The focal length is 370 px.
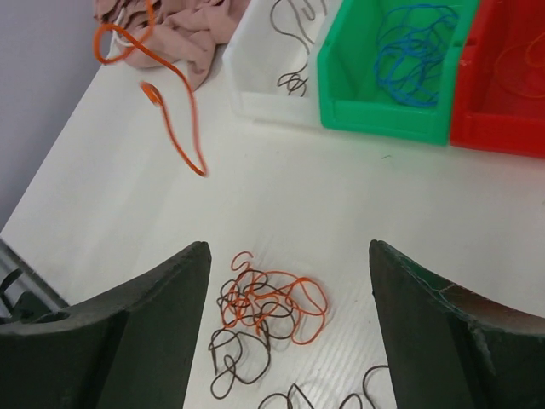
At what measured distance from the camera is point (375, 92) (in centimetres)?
37.4

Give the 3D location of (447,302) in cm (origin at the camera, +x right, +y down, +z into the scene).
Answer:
(4.0, 2.2, 8.1)

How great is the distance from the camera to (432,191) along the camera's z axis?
0.313m

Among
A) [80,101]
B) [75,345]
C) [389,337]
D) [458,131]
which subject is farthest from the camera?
[80,101]

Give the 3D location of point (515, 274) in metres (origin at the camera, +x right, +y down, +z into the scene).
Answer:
(0.179, 0.052, 0.260)

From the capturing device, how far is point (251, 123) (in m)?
0.452

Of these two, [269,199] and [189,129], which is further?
[189,129]

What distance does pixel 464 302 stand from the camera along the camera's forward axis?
81 mm

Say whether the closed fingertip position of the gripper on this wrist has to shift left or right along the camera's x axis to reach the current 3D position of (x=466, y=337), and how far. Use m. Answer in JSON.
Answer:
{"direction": "right", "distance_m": 0.029}

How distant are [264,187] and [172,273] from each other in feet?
0.994

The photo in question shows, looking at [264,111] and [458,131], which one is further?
[264,111]

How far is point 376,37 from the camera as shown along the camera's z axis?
0.381m

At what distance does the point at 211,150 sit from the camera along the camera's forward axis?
47.1 cm

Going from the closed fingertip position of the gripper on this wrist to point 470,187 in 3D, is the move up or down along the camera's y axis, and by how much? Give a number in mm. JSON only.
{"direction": "up", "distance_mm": 31}

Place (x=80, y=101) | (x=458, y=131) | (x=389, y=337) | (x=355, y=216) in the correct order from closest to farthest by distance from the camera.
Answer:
(x=389, y=337) → (x=458, y=131) → (x=355, y=216) → (x=80, y=101)

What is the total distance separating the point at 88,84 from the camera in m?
0.738

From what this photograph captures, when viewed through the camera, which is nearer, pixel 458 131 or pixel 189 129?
pixel 458 131

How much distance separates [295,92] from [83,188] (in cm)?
36.9

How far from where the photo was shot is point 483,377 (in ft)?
0.193

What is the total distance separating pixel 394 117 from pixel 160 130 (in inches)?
13.86

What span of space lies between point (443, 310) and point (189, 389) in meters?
0.348

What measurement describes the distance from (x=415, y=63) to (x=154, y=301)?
1.186 ft

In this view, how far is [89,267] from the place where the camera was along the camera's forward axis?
0.507 m

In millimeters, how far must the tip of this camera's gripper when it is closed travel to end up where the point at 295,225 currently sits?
221

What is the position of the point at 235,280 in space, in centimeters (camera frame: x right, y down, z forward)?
(-3.7, 7.8, 38.0)

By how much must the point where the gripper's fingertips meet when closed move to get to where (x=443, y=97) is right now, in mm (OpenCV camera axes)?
(126, -100, 127)

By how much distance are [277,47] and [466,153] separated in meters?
0.249
